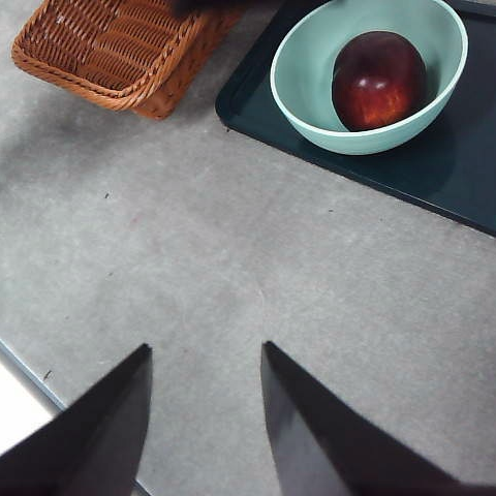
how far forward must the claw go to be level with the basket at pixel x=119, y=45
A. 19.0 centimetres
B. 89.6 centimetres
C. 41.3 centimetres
C. 41.3 centimetres
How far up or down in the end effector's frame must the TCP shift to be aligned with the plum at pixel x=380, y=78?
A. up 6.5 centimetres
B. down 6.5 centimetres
A. up 6.5 centimetres
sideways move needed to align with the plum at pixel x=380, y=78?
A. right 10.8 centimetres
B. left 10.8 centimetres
A. right 10.8 centimetres
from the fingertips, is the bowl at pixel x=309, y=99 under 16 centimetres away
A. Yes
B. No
B. No
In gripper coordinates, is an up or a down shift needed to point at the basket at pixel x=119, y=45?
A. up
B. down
A. up
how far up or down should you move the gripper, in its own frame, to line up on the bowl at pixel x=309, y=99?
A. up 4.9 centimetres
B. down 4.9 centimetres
A. up 4.9 centimetres
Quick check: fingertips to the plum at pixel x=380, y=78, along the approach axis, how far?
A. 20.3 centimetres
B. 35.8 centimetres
A. 20.3 centimetres
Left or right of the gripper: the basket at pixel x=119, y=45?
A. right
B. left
B. left
